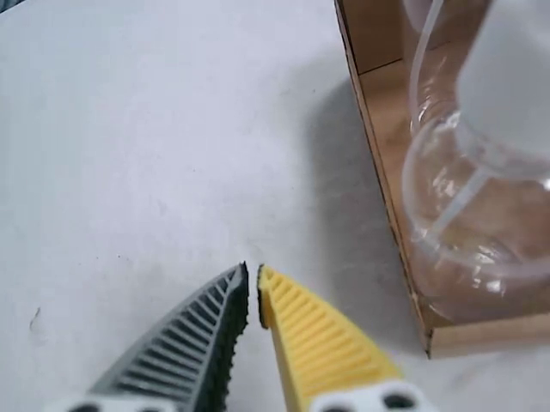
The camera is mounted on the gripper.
Seen from the camera, the cardboard box @ (x=378, y=87) lies further off than the spot at pixel (x=312, y=327) by about 0.107m.
The depth of the bottle @ (x=481, y=206) is 0.166m.
The spot at pixel (x=275, y=264) lies at roughly 0.187m from the camera.
Out of the spot at pixel (x=411, y=309) and the spot at pixel (x=18, y=207), the one further from the camera is the spot at pixel (x=18, y=207).
The estimated depth of the spot at pixel (x=133, y=156) from the camera is 0.248m.
The image puts the spot at pixel (x=312, y=69) at a depth of 0.231m.
